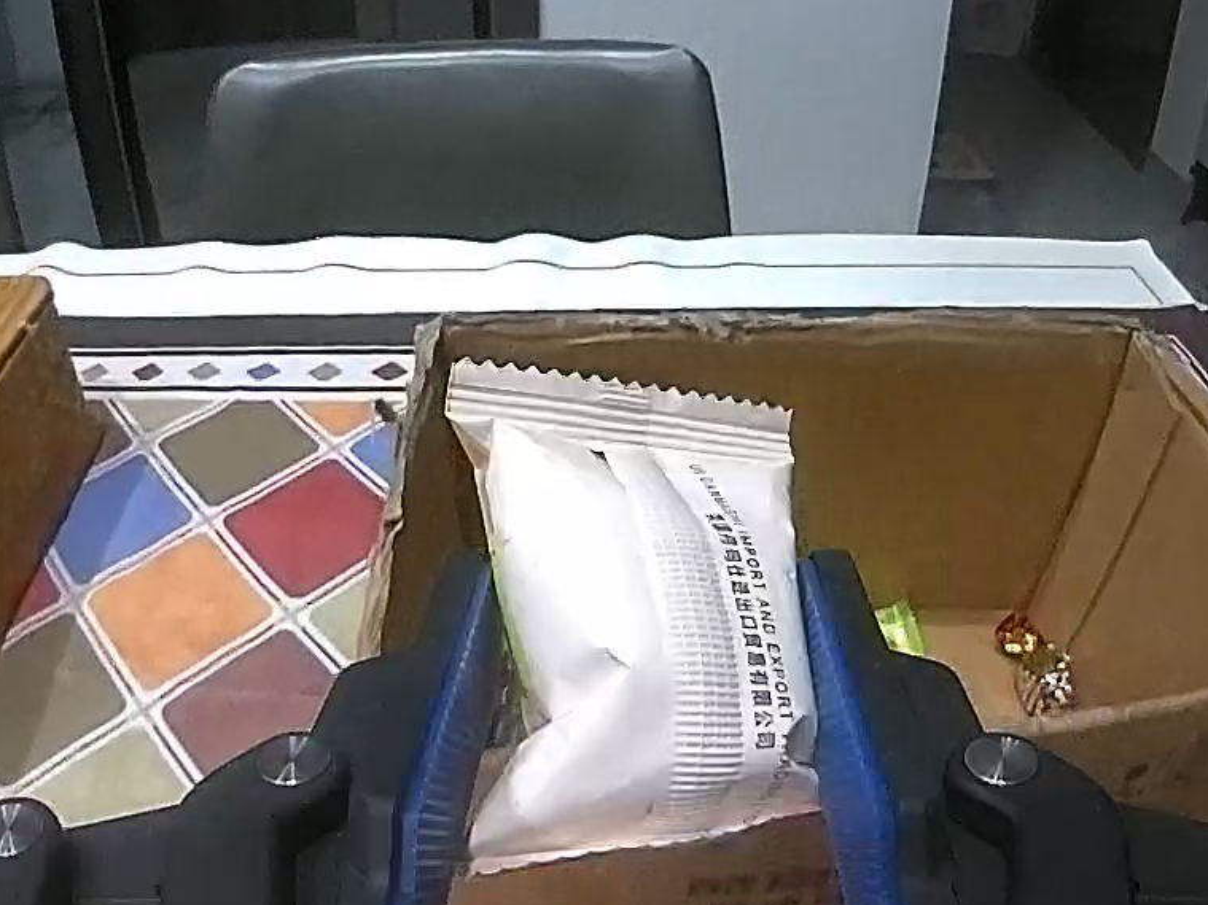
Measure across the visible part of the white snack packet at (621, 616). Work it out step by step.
Actual size ≈ 3.3 cm
Edge pixels: (504, 620), (802, 611)
Apparent size = √((802 − 504)² + (620 − 611)²) = 298 px
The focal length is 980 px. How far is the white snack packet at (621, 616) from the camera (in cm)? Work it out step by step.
Depth = focal length × actual size / apparent size = 980 × 3.3 / 298 = 10.9 cm
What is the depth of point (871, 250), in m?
0.646
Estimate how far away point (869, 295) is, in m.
0.598
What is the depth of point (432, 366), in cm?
26.9
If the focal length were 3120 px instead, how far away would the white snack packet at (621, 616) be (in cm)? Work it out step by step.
Depth = focal length × actual size / apparent size = 3120 × 3.3 / 298 = 34.6 cm
